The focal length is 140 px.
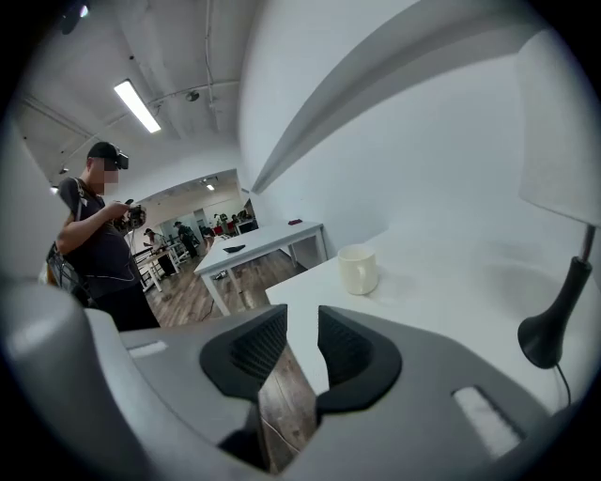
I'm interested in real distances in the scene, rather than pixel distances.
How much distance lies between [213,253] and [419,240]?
1.384 metres

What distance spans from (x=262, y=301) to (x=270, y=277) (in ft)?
1.590

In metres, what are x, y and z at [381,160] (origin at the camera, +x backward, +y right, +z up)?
(-0.509, 0.330, 0.327)

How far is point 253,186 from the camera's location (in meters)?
2.532

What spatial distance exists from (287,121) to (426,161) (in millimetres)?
798

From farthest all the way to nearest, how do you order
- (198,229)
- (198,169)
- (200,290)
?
(198,229) > (198,169) > (200,290)

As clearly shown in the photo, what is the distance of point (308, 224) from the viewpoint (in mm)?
1190

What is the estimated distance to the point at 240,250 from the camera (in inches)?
38.68

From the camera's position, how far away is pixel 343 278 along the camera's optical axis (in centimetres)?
30.8

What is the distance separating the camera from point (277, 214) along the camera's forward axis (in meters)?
2.153

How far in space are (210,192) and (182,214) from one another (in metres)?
1.332

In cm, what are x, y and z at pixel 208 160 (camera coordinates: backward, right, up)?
(-260.2, -216.6, 175.1)

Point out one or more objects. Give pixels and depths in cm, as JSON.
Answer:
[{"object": "cup", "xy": [357, 269], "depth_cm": 26.7}]

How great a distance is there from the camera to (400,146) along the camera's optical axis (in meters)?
0.413

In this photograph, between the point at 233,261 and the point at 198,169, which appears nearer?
the point at 233,261

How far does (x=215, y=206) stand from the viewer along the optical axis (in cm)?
388.6

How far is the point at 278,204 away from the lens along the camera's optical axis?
6.453 ft

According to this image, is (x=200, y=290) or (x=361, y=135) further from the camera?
(x=200, y=290)
